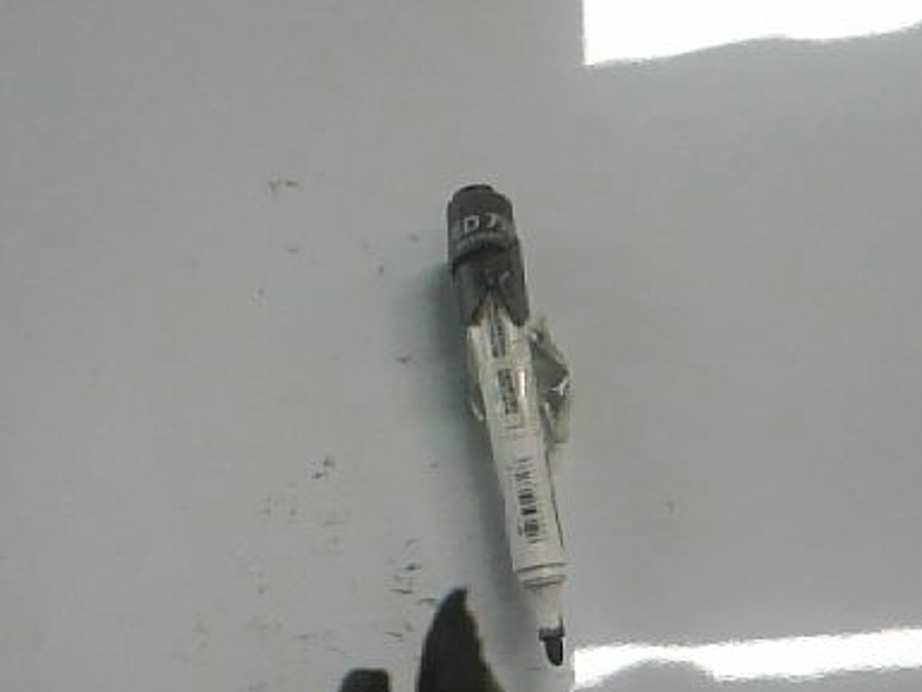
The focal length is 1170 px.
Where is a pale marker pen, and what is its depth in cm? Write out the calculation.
Location: (482, 231)
Opposite edges: (475, 185), (559, 663)
Size in pixels = √((559 − 475)² + (663 − 185)²) = 485 px
Physical size ≈ 13.6 cm
Depth = focal length × physical size ÷ size in pixels = 1170 × 13.6 ÷ 485 = 32.8 cm
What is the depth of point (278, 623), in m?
0.34
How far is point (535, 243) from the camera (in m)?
0.36
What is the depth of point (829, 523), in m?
0.34
